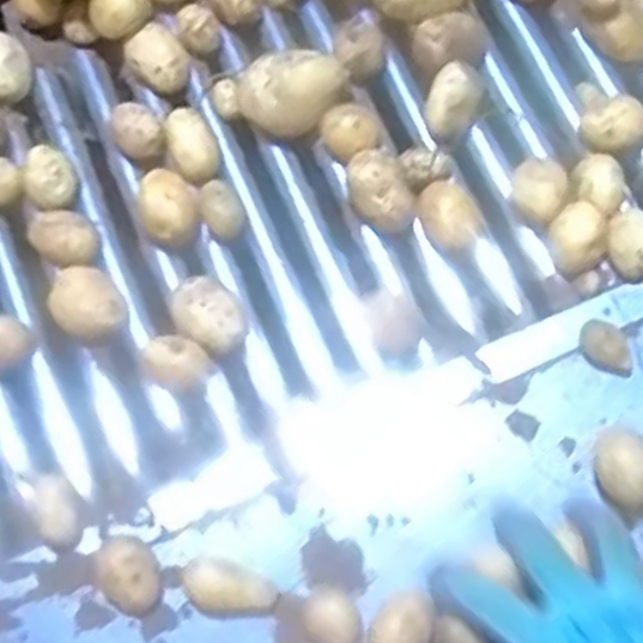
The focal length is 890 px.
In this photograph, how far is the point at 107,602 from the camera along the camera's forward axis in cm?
50.2

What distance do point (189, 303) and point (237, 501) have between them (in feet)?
0.384

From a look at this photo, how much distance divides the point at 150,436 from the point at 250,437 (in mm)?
58

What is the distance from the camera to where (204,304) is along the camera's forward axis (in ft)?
1.692

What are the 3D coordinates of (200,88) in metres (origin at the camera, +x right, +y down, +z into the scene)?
(-0.079, -0.152, 0.576)

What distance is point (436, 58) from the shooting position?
0.554 metres

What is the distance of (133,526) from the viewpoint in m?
0.510

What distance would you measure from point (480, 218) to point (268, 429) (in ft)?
0.596

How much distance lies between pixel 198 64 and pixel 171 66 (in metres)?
0.022

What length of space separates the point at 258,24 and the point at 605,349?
306mm

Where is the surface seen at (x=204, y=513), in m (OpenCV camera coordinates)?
(-0.067, 0.110, 0.517)

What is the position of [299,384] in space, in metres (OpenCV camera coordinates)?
(-0.013, 0.038, 0.535)

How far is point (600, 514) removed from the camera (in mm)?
475

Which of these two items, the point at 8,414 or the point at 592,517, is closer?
the point at 592,517

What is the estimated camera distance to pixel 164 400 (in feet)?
1.716

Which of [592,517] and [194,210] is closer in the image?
[592,517]

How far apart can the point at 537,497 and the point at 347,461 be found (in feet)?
0.359

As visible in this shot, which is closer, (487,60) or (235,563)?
(235,563)

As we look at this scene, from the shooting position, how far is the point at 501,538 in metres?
0.494

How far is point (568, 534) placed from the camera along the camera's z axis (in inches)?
19.19

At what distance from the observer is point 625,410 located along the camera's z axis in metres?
0.518
